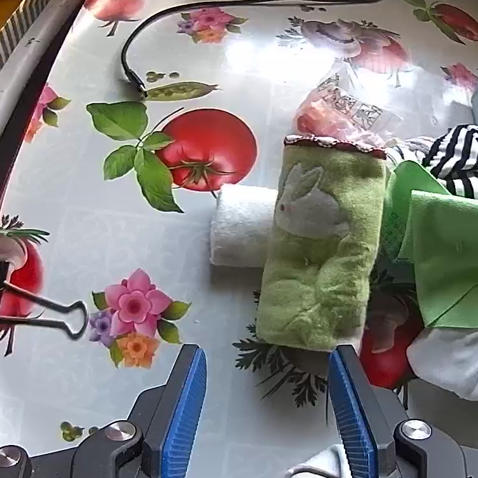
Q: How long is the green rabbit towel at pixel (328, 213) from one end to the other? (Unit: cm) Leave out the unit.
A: 10.5
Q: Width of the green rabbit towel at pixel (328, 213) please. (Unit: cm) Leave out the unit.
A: 5.6
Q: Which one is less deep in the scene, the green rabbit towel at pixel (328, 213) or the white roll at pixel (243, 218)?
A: green rabbit towel
